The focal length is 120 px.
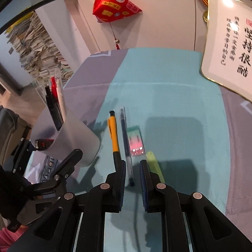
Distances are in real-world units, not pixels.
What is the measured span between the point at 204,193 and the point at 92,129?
221 mm

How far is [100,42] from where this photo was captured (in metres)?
0.546

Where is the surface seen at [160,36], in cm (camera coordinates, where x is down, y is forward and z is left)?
(-42.3, 42.3, -15.3)

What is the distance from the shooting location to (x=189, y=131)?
173mm

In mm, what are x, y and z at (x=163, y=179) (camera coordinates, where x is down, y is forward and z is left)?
(73, 146, -50)

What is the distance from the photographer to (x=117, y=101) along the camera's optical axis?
239 millimetres

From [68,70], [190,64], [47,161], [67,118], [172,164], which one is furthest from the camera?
[68,70]

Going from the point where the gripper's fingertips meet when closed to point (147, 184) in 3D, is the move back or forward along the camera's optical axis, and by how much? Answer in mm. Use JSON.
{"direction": "back", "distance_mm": 48}

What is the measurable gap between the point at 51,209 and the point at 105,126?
17.6cm

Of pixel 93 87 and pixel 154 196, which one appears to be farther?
pixel 93 87

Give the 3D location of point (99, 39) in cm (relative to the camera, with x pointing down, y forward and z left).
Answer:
(-48.4, 53.0, 15.5)

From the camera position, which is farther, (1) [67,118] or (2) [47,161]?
(2) [47,161]

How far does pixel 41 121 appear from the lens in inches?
5.95

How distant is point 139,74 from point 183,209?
0.895 ft

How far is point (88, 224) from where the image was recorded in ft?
0.139

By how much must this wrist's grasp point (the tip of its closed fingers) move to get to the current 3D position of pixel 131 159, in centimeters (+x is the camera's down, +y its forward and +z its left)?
(0.7, 5.1, 0.1)

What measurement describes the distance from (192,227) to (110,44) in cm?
73.1

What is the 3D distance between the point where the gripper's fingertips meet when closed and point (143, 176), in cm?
3.6

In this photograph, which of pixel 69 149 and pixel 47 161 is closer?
pixel 69 149

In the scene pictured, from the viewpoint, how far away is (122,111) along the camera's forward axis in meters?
0.223

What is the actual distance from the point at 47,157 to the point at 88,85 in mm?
208

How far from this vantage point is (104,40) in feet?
1.739

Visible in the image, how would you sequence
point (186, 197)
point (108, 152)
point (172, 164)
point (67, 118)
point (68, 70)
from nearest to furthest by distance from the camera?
point (186, 197) → point (67, 118) → point (172, 164) → point (108, 152) → point (68, 70)

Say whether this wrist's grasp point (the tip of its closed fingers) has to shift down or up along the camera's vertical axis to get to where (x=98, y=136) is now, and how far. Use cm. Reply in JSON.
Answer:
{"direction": "up", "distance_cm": 2.5}

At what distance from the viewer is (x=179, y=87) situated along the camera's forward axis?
0.713 feet

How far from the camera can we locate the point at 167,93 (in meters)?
0.218

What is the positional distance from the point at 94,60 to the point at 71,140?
33.7 cm
